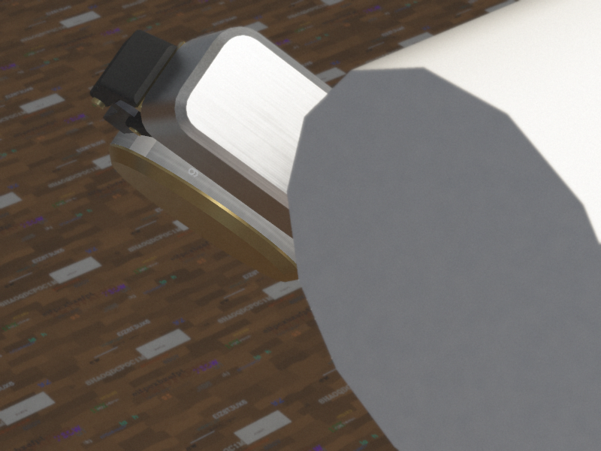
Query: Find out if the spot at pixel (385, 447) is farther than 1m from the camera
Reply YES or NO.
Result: YES
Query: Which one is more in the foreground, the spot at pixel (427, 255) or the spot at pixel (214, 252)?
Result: spot at pixel (427, 255)
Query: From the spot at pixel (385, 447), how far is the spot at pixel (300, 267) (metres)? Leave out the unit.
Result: 1.579
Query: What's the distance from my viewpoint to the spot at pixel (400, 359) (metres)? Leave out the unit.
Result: 0.317
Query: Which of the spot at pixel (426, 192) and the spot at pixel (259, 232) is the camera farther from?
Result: spot at pixel (259, 232)
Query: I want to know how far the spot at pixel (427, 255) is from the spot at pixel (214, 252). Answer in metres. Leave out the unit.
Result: 1.903
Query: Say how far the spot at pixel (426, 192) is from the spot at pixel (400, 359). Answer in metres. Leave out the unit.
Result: 0.040
